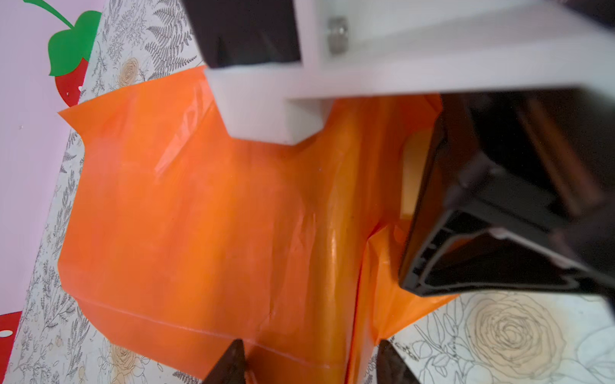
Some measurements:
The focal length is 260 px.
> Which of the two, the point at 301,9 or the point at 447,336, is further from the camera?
the point at 447,336
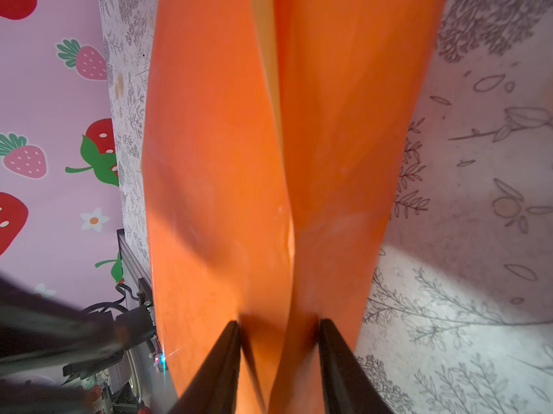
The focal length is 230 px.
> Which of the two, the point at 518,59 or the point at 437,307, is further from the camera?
the point at 437,307
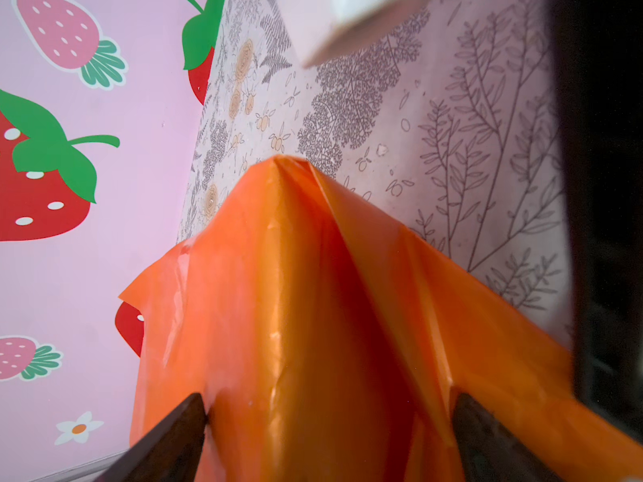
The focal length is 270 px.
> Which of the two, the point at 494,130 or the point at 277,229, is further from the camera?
the point at 494,130
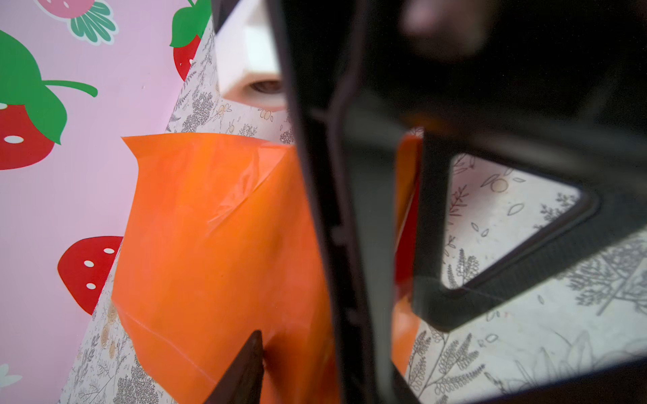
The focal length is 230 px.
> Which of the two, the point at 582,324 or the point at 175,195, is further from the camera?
the point at 175,195
